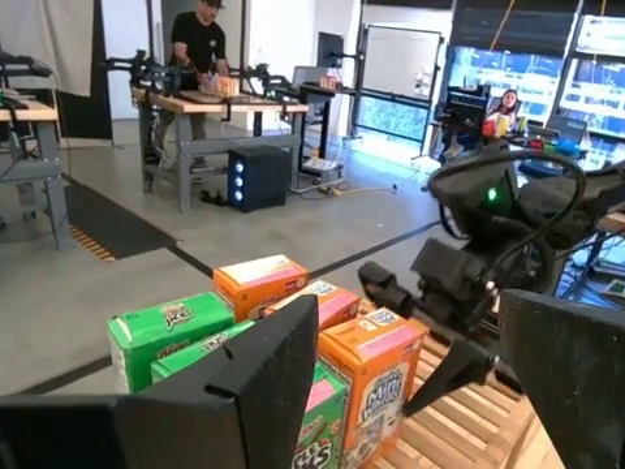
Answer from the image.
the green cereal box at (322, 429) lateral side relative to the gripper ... left
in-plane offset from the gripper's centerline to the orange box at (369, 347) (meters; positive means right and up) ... -0.010, -0.117
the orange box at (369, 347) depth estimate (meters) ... 0.295
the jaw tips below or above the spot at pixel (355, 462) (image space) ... above
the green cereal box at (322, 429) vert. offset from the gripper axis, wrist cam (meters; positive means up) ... -0.140
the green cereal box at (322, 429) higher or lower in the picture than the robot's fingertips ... lower
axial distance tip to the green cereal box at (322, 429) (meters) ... 0.103
